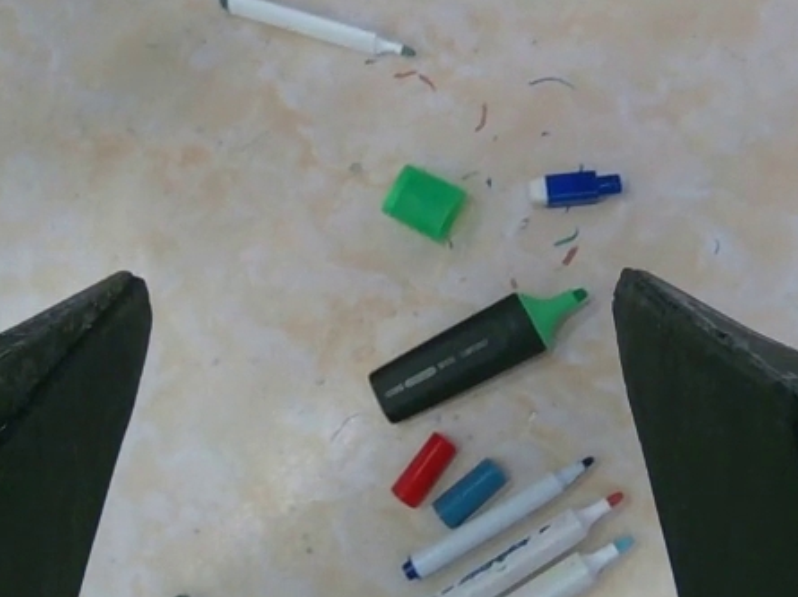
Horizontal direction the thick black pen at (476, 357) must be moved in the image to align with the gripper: left.
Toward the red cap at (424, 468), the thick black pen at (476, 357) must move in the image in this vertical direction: down.
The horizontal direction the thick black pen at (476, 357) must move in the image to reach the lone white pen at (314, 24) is left.
